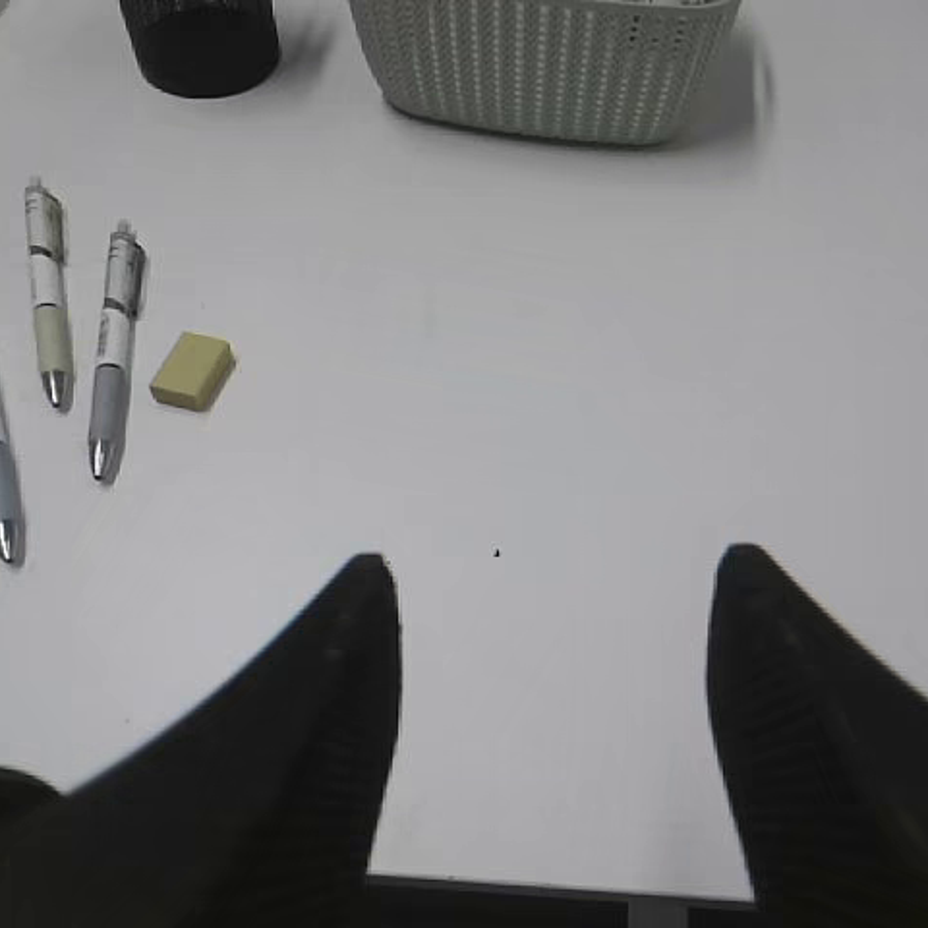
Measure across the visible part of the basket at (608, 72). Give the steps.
True span: about 16.6 cm
Edge pixels: (374, 72), (704, 72)
Span in pixels = 704 - 374 = 330 px
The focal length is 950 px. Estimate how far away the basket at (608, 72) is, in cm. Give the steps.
Depth = focal length * true span / span in pixels = 950 * 16.6 / 330 = 47.8 cm
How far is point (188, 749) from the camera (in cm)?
7.6
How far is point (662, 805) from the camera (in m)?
0.312
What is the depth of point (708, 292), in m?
0.445
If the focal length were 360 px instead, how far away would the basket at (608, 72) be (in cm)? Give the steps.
Depth = focal length * true span / span in pixels = 360 * 16.6 / 330 = 18.1 cm
